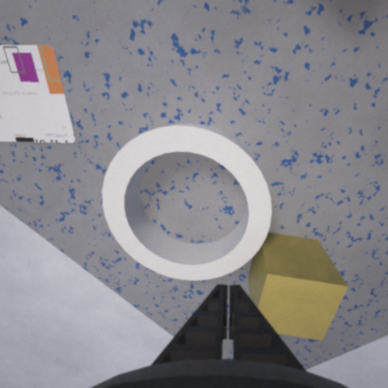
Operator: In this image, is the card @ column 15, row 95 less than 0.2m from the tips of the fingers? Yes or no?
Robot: Yes
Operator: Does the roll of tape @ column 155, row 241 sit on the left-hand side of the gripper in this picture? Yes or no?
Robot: Yes
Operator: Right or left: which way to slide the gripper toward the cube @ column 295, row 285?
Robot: Right
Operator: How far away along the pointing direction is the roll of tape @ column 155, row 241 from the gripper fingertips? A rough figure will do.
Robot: 5cm
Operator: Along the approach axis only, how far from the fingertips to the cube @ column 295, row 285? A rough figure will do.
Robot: 2cm
